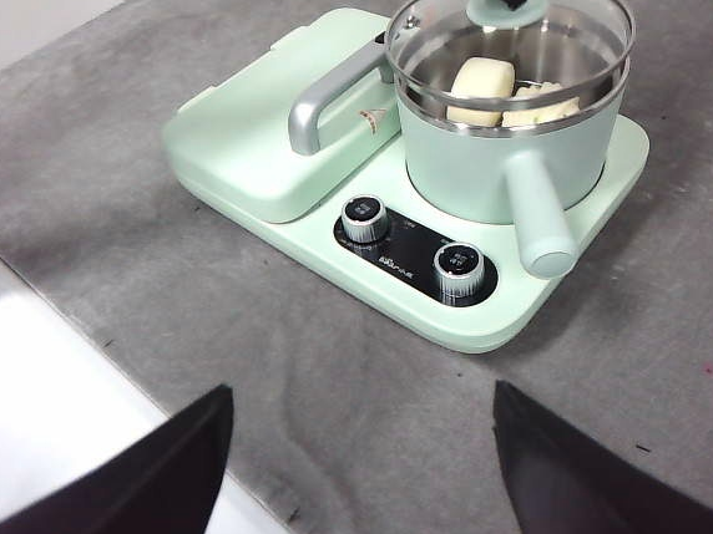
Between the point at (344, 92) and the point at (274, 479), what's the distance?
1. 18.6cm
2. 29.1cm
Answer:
2.
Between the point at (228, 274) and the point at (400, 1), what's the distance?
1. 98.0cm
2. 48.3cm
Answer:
2.
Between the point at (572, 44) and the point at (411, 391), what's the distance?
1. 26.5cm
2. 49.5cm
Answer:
1.
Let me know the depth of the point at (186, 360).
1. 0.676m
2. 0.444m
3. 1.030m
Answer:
2.
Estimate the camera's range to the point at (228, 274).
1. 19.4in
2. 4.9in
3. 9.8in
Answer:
1.
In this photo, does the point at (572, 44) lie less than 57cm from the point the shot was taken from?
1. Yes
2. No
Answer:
1.
